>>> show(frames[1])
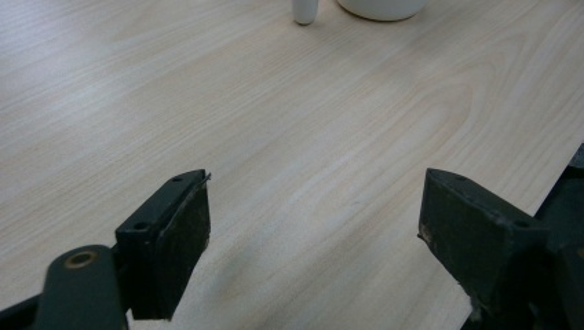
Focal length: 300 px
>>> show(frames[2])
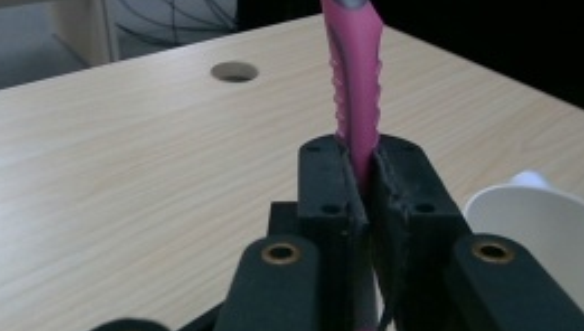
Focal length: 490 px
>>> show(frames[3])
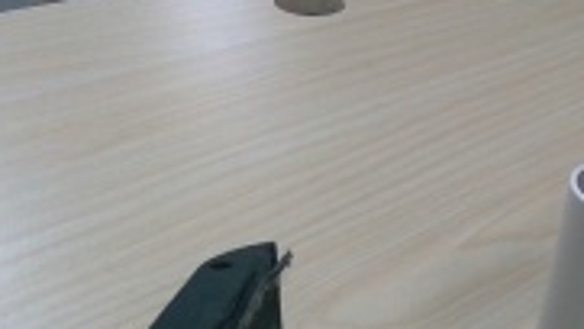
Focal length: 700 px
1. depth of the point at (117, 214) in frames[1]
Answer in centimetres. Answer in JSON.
{"result_cm": 12.9}
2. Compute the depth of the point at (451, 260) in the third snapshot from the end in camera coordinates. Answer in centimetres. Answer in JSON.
{"result_cm": 8.2}
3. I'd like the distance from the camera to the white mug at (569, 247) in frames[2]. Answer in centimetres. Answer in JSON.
{"result_cm": 22.0}
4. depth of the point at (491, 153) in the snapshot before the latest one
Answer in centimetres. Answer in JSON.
{"result_cm": 41.7}
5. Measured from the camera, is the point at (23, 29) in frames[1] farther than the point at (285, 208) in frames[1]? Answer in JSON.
{"result": true}
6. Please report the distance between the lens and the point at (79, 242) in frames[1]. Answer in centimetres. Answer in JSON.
{"result_cm": 12.2}
